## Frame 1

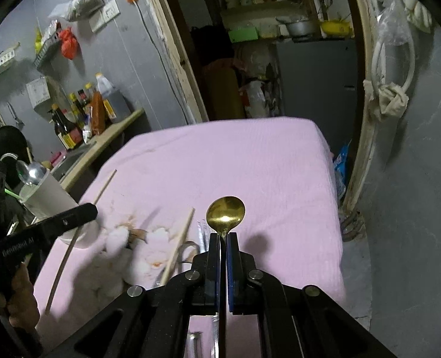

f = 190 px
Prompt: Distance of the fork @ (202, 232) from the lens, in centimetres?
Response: 19.9

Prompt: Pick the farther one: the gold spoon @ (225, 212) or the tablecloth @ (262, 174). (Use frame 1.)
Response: tablecloth

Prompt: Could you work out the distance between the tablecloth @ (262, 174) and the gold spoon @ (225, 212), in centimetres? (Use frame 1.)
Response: 12.8

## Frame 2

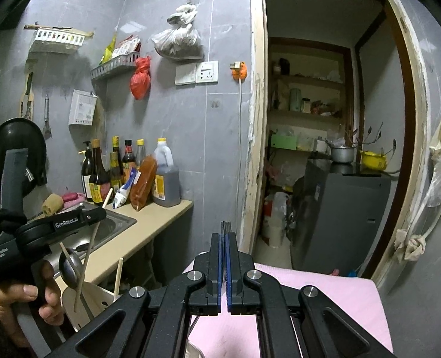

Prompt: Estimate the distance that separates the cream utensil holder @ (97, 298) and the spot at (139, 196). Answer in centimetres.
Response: 49.1

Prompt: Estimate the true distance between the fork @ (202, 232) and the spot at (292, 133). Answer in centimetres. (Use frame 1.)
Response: 22.4

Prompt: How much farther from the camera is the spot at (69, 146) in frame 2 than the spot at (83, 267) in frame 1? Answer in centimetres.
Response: 42.1

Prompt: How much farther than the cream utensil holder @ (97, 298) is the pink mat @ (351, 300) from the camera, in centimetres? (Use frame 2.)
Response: 9.0

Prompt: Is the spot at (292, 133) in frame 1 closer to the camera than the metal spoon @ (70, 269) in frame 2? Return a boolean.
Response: false

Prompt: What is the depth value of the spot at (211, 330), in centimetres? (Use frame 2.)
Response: 22.1

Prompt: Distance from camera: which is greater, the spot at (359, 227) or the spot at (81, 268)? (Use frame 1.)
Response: spot at (359, 227)

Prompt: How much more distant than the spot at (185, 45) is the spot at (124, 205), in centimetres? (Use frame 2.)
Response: 15.1

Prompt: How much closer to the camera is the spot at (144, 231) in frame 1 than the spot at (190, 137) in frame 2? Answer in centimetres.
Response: 45.8

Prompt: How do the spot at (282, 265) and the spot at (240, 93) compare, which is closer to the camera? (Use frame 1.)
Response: spot at (282, 265)

